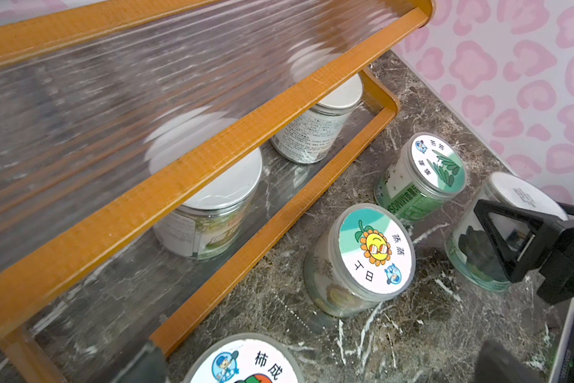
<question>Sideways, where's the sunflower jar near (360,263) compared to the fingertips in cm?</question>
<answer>right by 3.8 centimetres</answer>
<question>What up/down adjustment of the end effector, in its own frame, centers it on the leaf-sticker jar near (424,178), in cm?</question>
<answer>down by 8.3 centimetres</answer>
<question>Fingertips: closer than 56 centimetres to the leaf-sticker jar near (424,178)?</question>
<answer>yes</answer>
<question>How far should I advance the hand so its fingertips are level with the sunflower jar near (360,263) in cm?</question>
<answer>15.6 centimetres</answer>
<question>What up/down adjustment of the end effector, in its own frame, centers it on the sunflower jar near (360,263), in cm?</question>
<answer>down by 10.4 centimetres</answer>
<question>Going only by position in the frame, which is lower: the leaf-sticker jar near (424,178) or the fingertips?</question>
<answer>the fingertips</answer>
